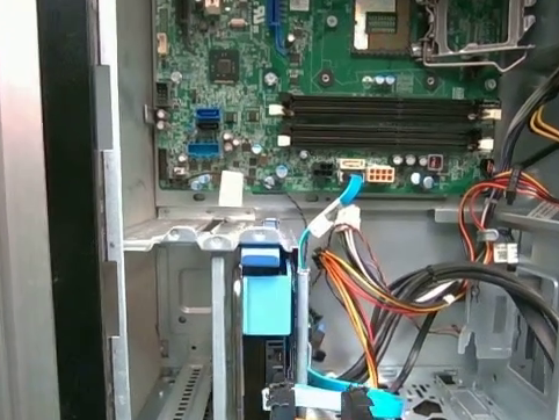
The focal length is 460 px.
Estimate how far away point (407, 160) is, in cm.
32.6
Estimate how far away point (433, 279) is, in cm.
30.6
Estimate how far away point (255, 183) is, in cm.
33.2
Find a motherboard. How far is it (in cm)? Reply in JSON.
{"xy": [298, 82], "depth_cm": 32.4}
